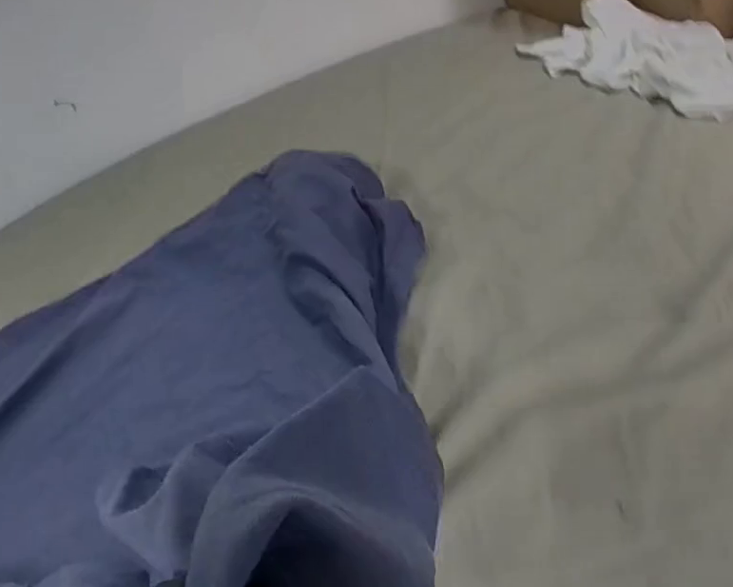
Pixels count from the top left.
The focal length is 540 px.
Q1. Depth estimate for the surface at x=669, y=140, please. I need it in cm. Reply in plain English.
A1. The surface at x=669, y=140 lies at roughly 42.6 cm from the camera.

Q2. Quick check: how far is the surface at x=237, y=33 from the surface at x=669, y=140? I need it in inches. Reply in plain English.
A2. Taking depth into account, the surface at x=237, y=33 and the surface at x=669, y=140 are 33.2 in apart.

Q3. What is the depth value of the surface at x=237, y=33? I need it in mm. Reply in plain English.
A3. From the lens, the surface at x=237, y=33 is about 986 mm away.

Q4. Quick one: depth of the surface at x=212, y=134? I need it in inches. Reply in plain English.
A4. The surface at x=212, y=134 sits 33.2 in from the camera.

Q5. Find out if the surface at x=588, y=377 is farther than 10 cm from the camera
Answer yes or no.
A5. Yes.

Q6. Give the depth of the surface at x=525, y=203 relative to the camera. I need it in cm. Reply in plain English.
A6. The distance from the camera to the surface at x=525, y=203 is 40.8 cm.

